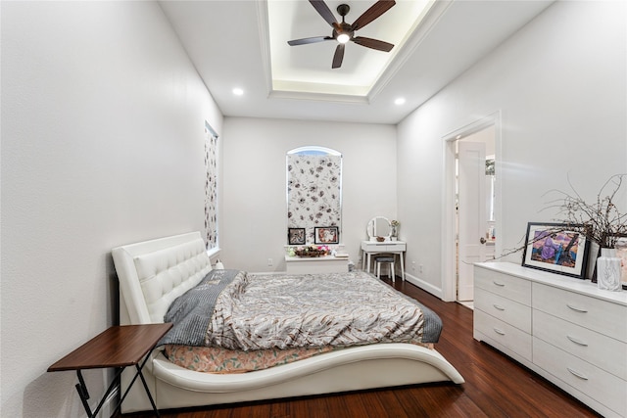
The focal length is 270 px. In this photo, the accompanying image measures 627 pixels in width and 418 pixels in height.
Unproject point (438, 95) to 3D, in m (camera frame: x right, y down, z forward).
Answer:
(1.76, -1.60, 3.81)

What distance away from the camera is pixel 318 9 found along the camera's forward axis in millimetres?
2213

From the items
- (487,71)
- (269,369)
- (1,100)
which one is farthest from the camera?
(487,71)

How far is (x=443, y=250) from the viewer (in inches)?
147

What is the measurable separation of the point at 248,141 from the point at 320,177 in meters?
1.44

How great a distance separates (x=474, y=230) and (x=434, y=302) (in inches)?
45.0

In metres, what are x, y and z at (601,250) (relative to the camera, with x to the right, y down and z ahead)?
(1.90, 0.27, 1.78)

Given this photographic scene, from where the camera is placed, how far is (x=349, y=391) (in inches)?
72.8

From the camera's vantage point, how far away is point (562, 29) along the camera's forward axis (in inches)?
85.4

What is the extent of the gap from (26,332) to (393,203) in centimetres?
492

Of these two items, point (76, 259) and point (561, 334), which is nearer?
point (76, 259)

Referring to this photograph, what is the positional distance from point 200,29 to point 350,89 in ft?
8.03

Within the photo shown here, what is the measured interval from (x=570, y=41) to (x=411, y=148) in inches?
99.9

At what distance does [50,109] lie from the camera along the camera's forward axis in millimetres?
1176

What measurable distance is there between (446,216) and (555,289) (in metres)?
1.89

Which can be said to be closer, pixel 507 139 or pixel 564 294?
pixel 564 294

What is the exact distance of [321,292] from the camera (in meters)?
2.51

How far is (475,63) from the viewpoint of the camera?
3078 mm

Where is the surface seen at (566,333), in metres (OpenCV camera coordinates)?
(1.69, 0.83, 1.80)

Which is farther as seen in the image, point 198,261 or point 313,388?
point 198,261

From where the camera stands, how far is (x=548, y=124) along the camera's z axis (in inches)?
90.2

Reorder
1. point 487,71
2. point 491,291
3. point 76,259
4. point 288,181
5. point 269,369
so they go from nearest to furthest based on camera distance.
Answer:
point 76,259, point 269,369, point 491,291, point 487,71, point 288,181

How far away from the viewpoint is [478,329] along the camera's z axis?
259 cm
